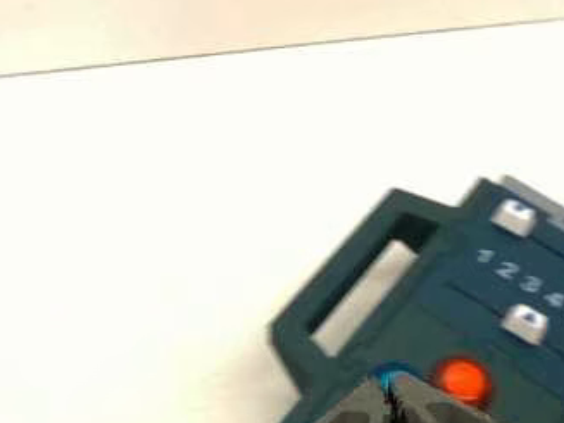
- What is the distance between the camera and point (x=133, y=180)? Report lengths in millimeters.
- The camera is 543 millimeters from point (x=133, y=180).
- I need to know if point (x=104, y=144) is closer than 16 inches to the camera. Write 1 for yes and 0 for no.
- 0
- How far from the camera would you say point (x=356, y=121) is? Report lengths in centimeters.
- Depth: 58.1 centimeters.
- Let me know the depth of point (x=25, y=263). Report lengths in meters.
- The depth is 0.502 meters.
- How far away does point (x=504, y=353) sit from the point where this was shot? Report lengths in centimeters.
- Depth: 37.3 centimeters.
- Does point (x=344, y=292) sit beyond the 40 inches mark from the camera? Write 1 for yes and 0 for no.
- 0
